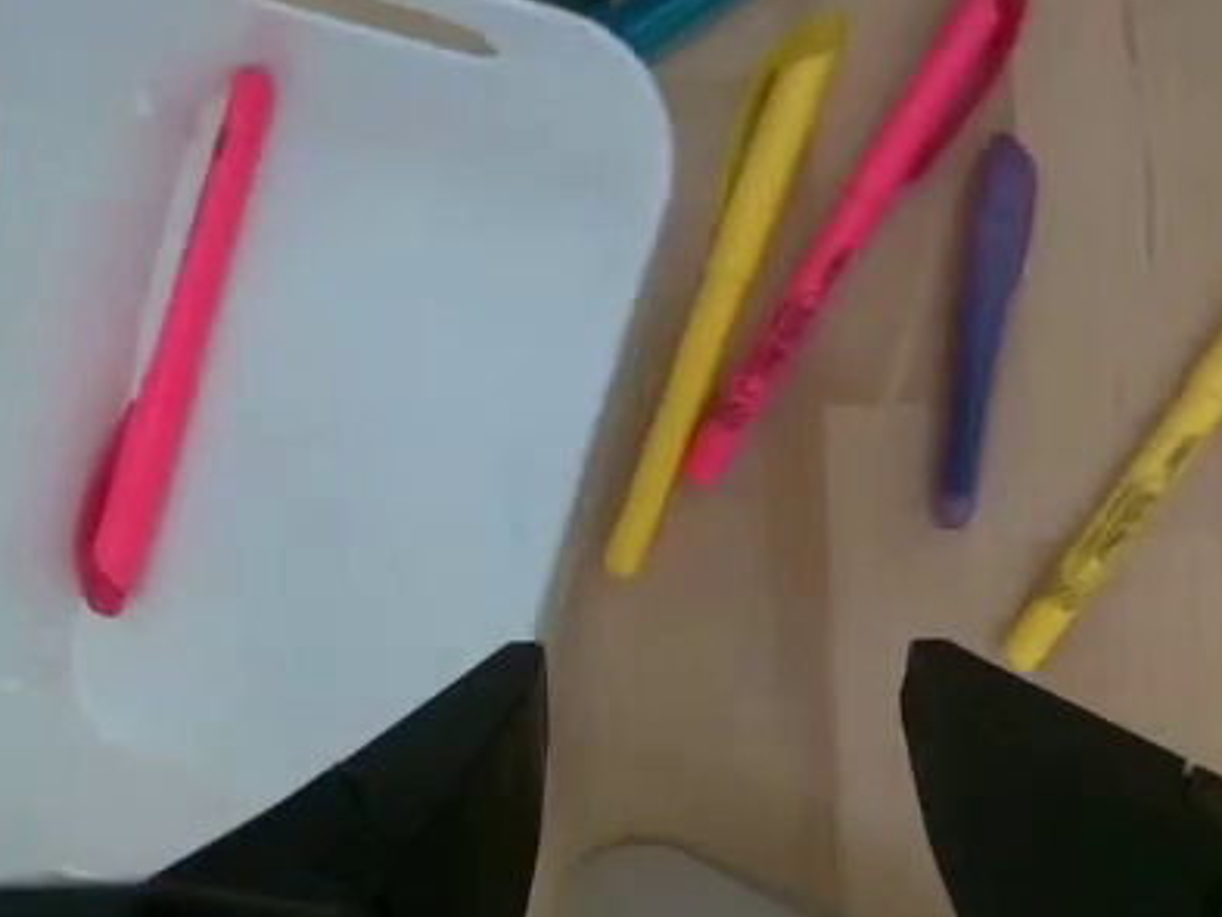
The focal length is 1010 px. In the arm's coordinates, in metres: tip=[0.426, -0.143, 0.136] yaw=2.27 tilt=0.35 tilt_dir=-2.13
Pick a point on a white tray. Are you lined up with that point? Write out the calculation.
White tray: at (418, 293)
Spot straight below the gripper: (750, 587)
Gap right in the picture ≈ -0.081 m
Gap up in the picture ≈ 0.072 m
Picture right, in the arm's axes = (cos(yaw), sin(yaw)) = (cos(2.27), sin(2.27)) = (-0.644, 0.765)
Picture up, in the arm's axes = (-sin(yaw), cos(yaw)) = (-0.765, -0.644)
Move = gap right * picture right + gap up * picture up = -0.081 * (-0.644, 0.765) + 0.072 * (-0.765, -0.644) = (-0.003, -0.108) m
Goal = tip + move = (0.426, -0.143) + (-0.003, -0.108) = (0.423, -0.251) m
Distance to move = sqrt((-0.003)^2 + (-0.108)^2) = 0.108 m
Lined up (within 0.02 m)? 0.108 >= 0.02, so no
